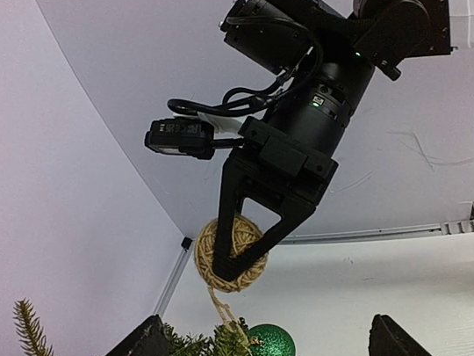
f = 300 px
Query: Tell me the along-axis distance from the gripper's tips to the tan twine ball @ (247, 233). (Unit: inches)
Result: The tan twine ball @ (247, 233): 4.2 inches.
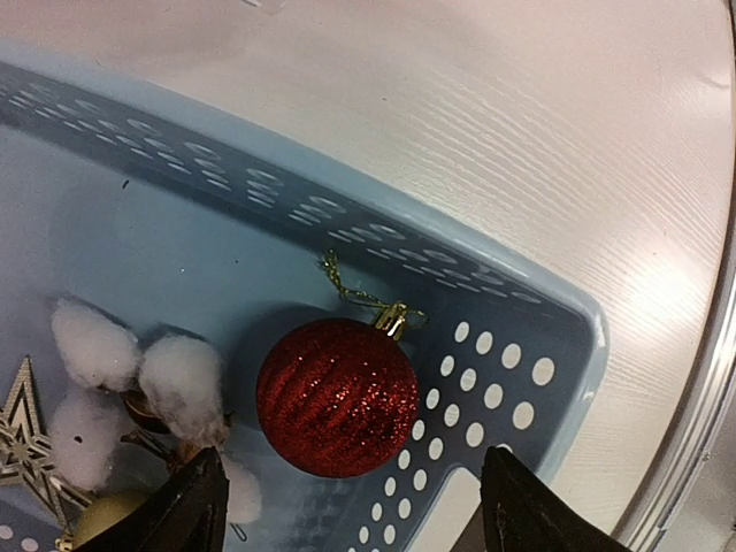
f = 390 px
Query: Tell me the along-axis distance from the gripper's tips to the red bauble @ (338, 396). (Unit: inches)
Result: The red bauble @ (338, 396): 1.1 inches.
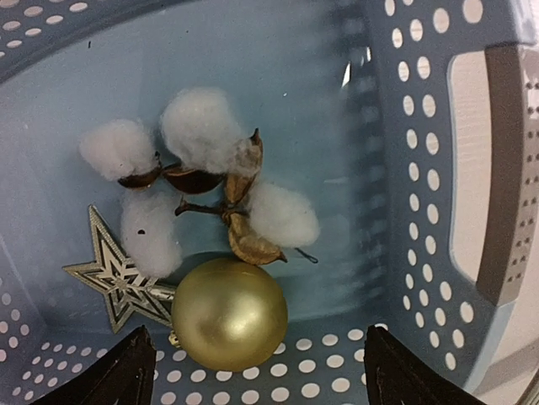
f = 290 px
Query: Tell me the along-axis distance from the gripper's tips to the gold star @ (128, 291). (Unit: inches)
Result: The gold star @ (128, 291): 2.1 inches.
